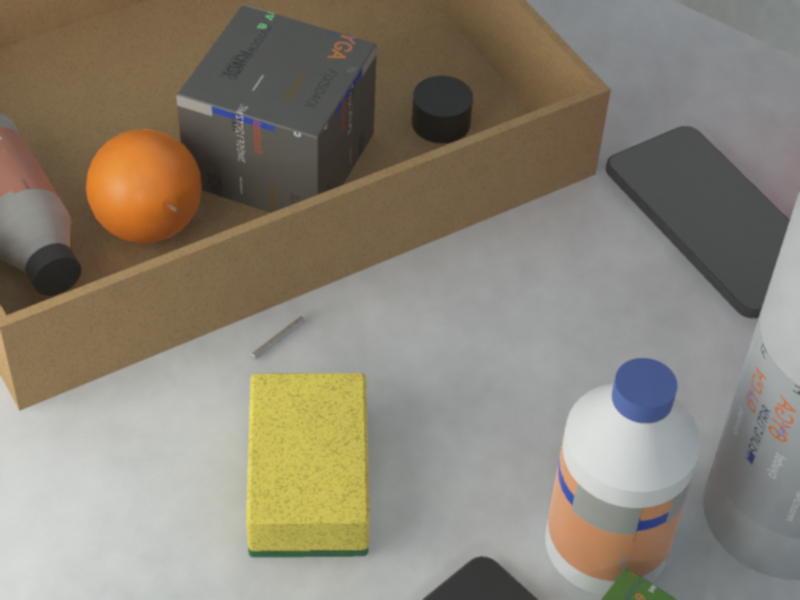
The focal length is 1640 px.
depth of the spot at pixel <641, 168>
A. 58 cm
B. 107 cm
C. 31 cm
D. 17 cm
B.
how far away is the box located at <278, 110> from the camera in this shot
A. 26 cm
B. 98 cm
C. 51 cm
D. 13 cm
B.
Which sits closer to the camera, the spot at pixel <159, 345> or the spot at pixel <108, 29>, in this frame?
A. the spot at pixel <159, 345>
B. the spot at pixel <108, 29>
A.
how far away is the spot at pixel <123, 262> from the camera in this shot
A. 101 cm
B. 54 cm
A.
